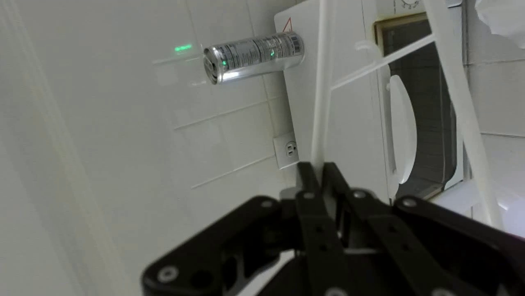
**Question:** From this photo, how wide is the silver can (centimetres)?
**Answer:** 5.7 centimeters wide.

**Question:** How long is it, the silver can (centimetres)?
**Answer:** Around 16.4 centimeters long.

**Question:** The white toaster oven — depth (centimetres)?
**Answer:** Approximately 45.2 centimeters.

